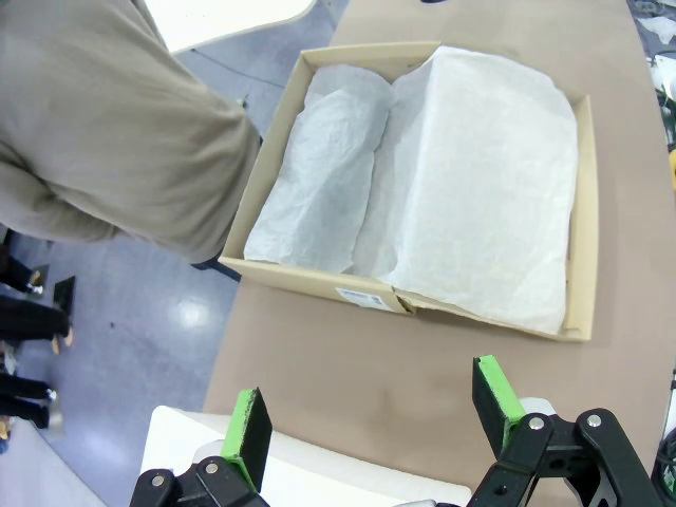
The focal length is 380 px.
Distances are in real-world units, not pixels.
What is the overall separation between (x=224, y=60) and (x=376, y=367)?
249.9 centimetres

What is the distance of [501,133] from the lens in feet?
1.352

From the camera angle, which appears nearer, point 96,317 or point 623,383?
point 623,383

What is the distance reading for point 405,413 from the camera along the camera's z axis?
420mm

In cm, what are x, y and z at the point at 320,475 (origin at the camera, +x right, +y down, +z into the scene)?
(-1.5, 18.5, 29.3)

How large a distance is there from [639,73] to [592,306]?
0.425 m

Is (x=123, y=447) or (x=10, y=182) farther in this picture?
(x=123, y=447)

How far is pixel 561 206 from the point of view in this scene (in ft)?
1.346

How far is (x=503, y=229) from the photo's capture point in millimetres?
387

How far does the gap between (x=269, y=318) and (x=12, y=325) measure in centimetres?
232.1

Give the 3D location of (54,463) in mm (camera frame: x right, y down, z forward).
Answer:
(-2052, 1472, 1933)

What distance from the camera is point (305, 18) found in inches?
84.70

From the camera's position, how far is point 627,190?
39.9 cm

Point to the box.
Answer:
(318, 279)

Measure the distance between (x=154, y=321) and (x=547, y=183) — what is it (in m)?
1.986

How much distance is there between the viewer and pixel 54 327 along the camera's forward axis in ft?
6.818

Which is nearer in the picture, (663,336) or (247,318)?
(663,336)

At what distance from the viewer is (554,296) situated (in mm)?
384
